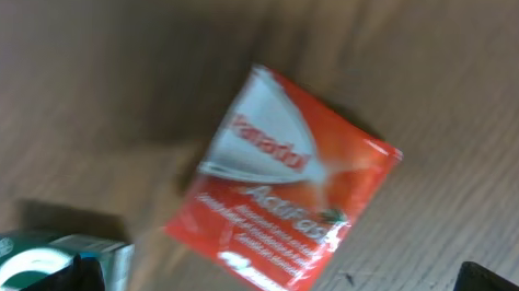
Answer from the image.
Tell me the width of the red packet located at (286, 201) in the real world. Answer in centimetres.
6.8 cm.
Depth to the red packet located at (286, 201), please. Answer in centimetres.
14.8 cm.
